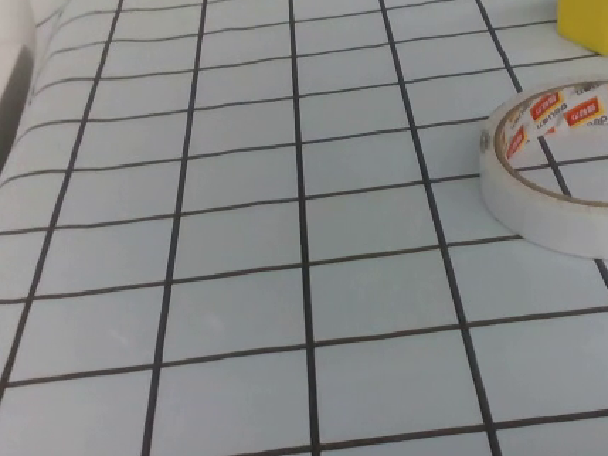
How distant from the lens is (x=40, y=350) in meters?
0.287

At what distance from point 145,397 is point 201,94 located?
7.64 inches

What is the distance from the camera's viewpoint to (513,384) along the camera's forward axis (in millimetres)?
243

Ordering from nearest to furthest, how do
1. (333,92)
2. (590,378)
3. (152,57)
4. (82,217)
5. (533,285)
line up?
(590,378)
(533,285)
(82,217)
(333,92)
(152,57)

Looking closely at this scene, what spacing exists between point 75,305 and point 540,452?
0.544 feet

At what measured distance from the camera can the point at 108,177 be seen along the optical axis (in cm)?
36.9

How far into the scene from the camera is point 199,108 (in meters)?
0.407

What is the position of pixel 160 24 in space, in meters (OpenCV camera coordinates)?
(-0.079, -0.112, 0.491)

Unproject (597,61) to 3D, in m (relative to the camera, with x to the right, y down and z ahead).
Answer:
(0.131, -0.074, 0.385)

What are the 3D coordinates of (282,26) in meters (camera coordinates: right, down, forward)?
(-0.011, -0.107, 0.468)

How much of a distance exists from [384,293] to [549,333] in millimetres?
55

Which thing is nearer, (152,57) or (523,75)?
(523,75)

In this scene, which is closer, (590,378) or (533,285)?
(590,378)

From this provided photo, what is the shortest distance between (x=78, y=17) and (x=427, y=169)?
10.62 inches

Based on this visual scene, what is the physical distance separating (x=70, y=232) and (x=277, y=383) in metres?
0.124

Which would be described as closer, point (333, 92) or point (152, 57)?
point (333, 92)

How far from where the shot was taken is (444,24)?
0.439 m

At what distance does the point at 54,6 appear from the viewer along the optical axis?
0.632 meters

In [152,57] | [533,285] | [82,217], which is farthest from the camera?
[152,57]

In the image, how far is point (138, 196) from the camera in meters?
0.355

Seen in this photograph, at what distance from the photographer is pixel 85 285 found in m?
0.312

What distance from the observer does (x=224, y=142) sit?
379 mm

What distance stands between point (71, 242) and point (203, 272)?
0.060 meters
